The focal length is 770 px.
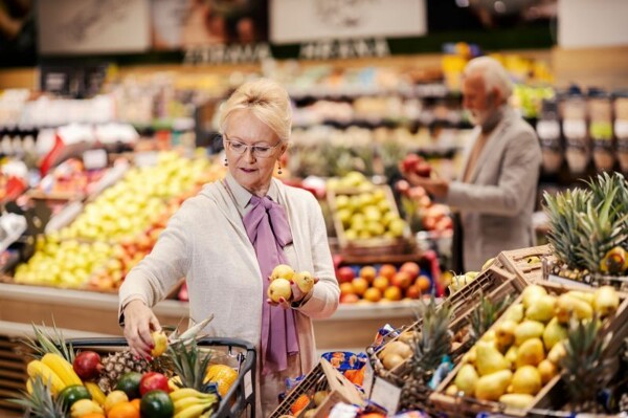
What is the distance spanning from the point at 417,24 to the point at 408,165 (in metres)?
6.85

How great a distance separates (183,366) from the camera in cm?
208

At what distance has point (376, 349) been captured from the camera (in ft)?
6.88

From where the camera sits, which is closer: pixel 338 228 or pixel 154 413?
pixel 154 413

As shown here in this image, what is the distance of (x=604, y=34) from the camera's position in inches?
340

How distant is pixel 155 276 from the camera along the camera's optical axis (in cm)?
241

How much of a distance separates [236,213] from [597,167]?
14.1 ft

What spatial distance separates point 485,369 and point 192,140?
7680mm

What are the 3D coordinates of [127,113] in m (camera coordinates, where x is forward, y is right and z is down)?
(9.56, -2.32, -1.18)

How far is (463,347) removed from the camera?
201 centimetres

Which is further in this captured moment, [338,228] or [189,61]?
[189,61]

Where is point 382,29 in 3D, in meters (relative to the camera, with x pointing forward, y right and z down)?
(11.02, 0.98, -2.57)

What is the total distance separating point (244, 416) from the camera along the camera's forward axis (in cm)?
230

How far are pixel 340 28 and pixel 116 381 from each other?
9.67m

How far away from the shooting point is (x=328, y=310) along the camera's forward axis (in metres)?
2.57

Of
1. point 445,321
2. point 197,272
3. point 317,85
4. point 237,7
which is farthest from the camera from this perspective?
point 237,7

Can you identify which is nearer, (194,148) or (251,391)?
(251,391)

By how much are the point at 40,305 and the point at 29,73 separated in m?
9.20

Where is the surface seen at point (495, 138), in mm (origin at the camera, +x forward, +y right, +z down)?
(4172, 986, -381)

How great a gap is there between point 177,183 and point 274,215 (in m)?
2.96

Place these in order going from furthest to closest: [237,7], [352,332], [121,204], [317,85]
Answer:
1. [237,7]
2. [317,85]
3. [121,204]
4. [352,332]

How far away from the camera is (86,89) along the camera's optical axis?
32.0 ft

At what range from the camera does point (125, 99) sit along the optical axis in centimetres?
958
